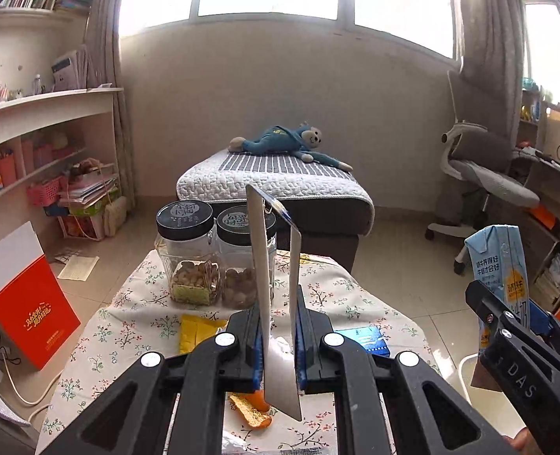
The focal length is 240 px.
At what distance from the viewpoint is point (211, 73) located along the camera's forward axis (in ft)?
3.219

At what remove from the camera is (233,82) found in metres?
1.013

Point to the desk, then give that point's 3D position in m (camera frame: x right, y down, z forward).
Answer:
(135, 320), at (-0.247, 0.157, 0.339)

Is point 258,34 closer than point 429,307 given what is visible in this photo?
No

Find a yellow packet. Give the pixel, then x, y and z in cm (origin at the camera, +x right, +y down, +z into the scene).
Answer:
[196,330], at (-12.6, 15.4, 32.6)

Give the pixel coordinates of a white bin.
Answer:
(469,371)

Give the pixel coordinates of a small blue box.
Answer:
(363, 339)

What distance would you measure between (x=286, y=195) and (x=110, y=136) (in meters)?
1.047

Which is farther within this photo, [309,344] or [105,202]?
[105,202]

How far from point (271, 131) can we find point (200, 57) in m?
0.597

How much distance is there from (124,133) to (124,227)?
1.689ft

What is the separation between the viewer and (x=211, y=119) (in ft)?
3.588

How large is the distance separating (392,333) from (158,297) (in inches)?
16.92

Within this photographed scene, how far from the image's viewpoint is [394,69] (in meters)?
0.965

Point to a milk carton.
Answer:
(498,265)

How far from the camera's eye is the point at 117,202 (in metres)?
1.034

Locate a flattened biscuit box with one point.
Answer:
(273, 288)

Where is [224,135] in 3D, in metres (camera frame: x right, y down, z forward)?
(-0.281, -0.463, 1.139)

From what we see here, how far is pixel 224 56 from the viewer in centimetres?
94.4

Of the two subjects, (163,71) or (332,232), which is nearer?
(332,232)

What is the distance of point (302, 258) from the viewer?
52.4cm

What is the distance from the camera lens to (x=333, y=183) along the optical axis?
0.649m

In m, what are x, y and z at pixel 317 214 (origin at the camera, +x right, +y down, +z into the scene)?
(0.100, -0.035, 0.648)
